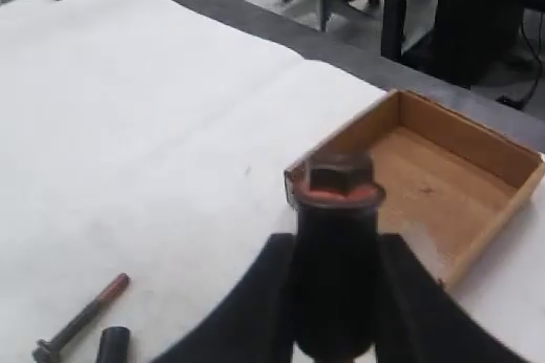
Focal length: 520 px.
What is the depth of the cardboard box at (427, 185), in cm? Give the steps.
Real size: about 15.7 cm
Edge pixels: (331, 135), (502, 225)
Size in the image = sqrt((502 - 331)^2 + (225 - 135)^2) = 193 px
Depth = focal length * real size / size in the image = 520 * 15.7 / 193 = 42.3 cm
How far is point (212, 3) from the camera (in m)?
0.714
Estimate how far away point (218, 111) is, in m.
0.530
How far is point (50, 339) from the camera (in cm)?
34.7
